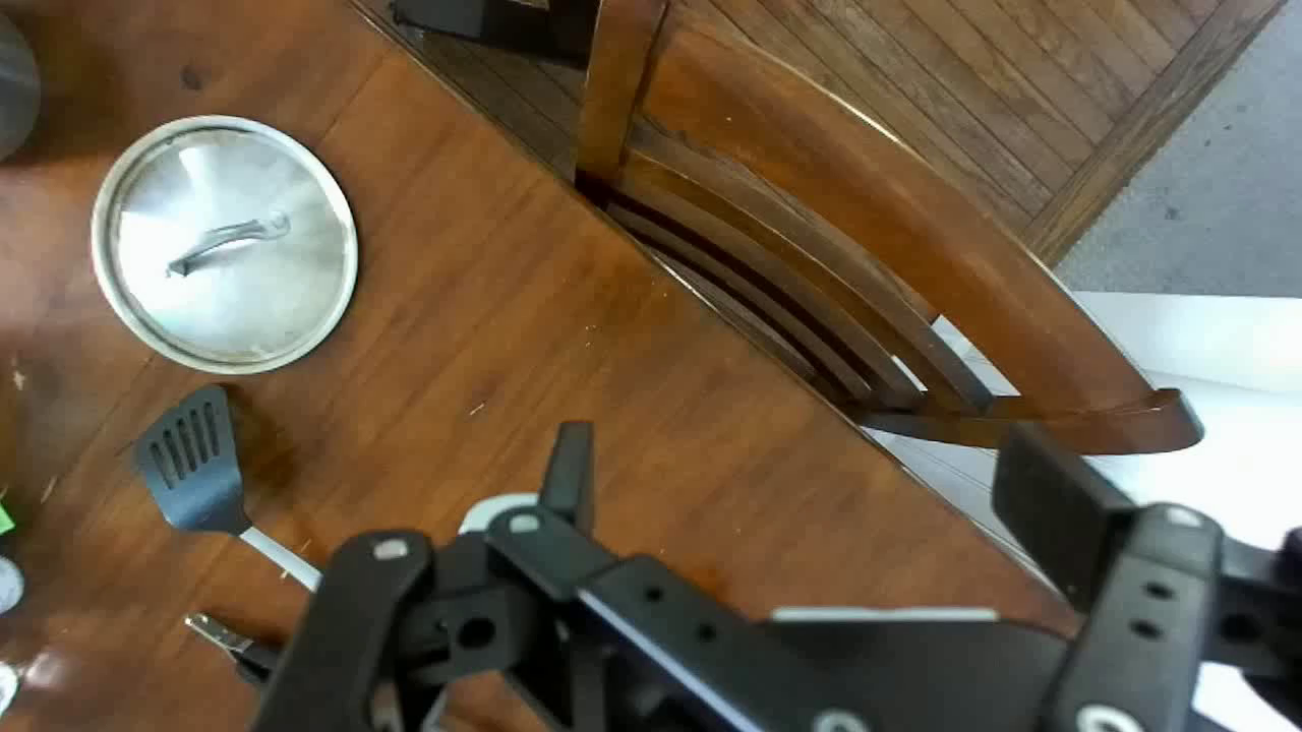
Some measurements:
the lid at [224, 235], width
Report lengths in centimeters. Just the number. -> 18.8
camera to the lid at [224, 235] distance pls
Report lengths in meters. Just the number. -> 0.554
